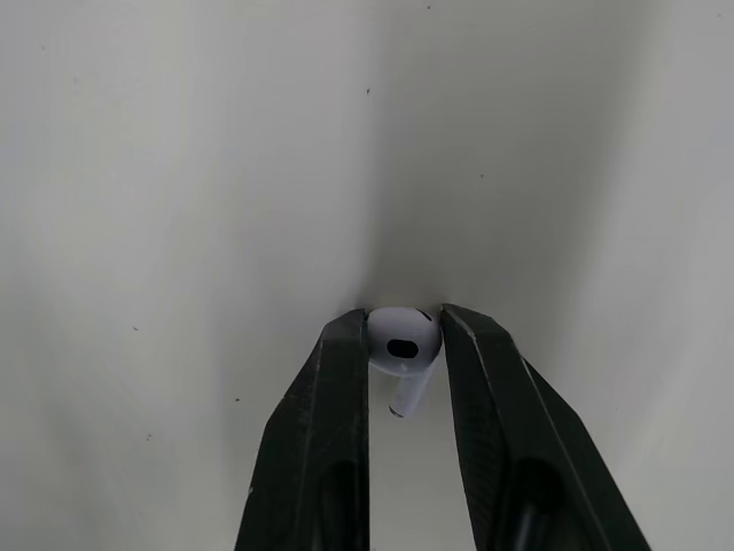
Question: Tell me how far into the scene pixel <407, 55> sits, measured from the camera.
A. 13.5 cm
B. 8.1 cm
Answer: B

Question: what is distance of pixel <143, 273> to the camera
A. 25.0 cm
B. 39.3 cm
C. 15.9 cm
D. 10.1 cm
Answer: D

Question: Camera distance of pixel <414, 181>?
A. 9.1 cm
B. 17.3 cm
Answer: A

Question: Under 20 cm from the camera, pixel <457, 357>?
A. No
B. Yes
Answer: B

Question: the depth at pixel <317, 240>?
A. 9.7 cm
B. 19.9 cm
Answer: A

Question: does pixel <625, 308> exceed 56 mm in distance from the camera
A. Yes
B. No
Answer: A

